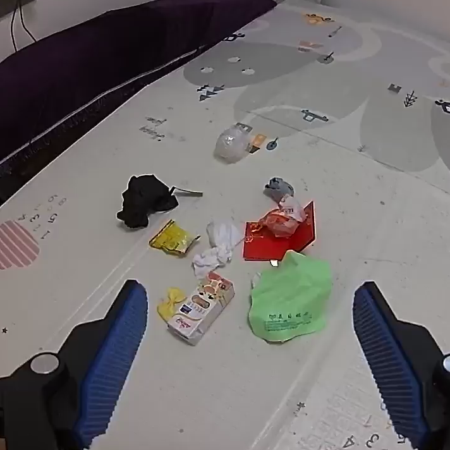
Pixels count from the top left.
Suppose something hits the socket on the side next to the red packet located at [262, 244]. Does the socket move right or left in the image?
left
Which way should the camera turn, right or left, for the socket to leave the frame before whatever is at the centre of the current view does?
right
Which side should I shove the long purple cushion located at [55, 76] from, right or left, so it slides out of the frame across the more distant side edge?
left
